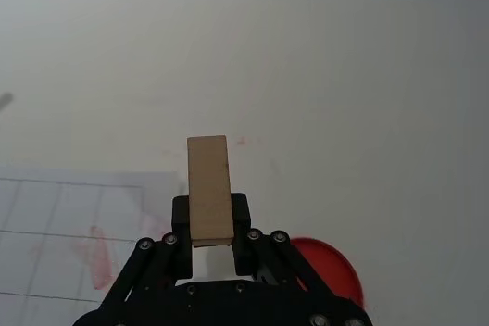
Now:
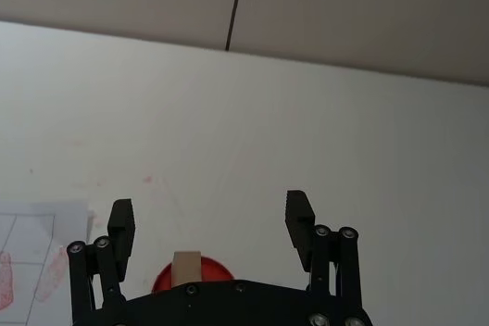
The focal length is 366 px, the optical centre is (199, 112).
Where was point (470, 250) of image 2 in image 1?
out of view
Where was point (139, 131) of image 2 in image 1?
[227, 85]
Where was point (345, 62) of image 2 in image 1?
out of view
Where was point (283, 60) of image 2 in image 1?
out of view
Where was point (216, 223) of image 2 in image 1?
[325, 195]
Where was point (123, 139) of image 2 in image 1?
[209, 95]
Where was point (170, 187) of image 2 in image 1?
[268, 152]
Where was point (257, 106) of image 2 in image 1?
[368, 48]
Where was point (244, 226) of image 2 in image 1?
[360, 199]
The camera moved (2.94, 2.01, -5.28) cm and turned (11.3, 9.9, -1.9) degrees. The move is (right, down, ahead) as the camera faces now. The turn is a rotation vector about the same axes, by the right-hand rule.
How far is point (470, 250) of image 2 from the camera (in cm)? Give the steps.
Same point in image 1: out of view, so can't triangulate
Depth by eye ≈ 32.3 cm
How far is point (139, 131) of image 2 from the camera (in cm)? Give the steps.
Same point in image 1: (227, 85)
Lens distortion: small
Corrected for the turn = (227, 85) rotated by (-11.3, -9.9, 1.9) degrees = (163, 158)
Disparity in y = 158 - 131 = 27 px
Pixels from centre = 158 - 112 = 46 px
Depth = (focal length · move down - pixels from centre · move ahead) / disparity = (366 · 2.01 - 46 · (-5.28)) / 27 = (735.66 - (-242.88)) / 27 = 978.54 / 27 = 36.2 cm
